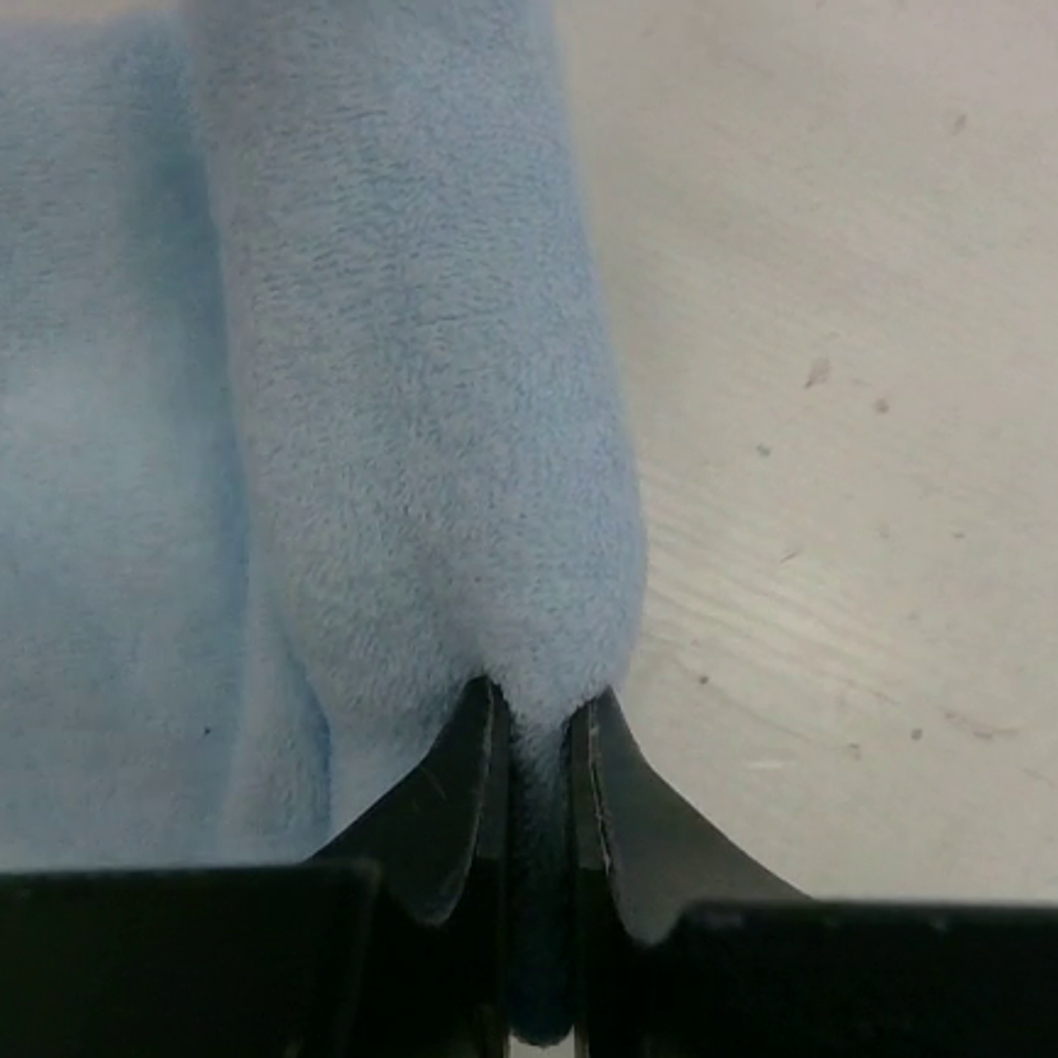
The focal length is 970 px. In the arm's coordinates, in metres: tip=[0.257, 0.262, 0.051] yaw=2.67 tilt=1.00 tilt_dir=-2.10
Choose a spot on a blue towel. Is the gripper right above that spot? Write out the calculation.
Blue towel: at (186, 428)
Spot straight below the gripper: (528, 708)
Gap right in the picture: about -0.064 m
Gap up in the picture: about 0.050 m
Picture right, in the arm's axes = (cos(yaw), sin(yaw)) = (cos(2.67), sin(2.67)) = (-0.891, 0.454)
Picture up, in the arm's axes = (-sin(yaw), cos(yaw)) = (-0.454, -0.891)
Move = gap right * picture right + gap up * picture up = -0.064 * (-0.891, 0.454) + 0.050 * (-0.454, -0.891) = (0.034, -0.074) m
New position = tip + move = (0.257, 0.262) + (0.034, -0.074) = (0.291, 0.188) m
Distance to move = sqrt(0.034^2 + (-0.074)^2) = 0.081 m
Lined up (within 0.02 m)? 0.081 >= 0.02, so no
